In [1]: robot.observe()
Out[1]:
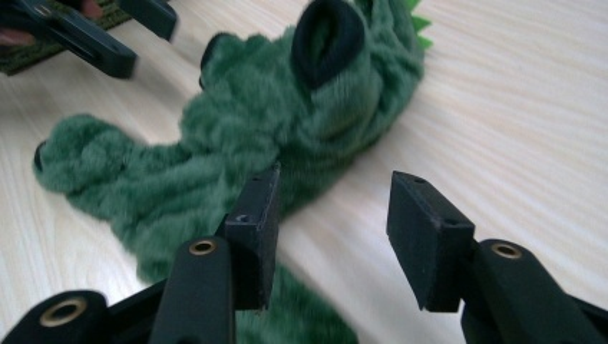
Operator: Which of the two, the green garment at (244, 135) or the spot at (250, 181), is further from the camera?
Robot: The green garment at (244, 135)
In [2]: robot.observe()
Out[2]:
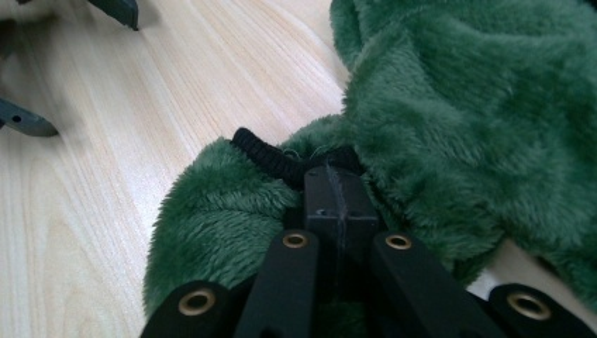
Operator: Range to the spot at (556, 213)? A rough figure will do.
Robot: 8 centimeters
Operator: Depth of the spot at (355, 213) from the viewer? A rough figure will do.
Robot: 8 centimeters
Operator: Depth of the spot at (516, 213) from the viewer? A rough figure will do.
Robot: 8 centimeters
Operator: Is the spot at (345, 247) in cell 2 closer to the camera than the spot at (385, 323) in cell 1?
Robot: Yes
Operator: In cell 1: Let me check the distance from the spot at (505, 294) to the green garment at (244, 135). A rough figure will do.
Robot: 14 centimeters
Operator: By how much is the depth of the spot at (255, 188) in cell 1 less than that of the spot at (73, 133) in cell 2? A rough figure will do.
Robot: 8 centimeters
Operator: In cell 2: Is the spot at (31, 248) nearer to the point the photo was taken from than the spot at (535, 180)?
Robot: No
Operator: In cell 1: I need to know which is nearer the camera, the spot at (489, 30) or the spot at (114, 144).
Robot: The spot at (114, 144)
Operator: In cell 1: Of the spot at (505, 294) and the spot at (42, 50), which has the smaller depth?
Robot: The spot at (505, 294)
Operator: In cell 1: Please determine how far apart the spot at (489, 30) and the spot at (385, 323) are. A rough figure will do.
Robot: 26 centimeters
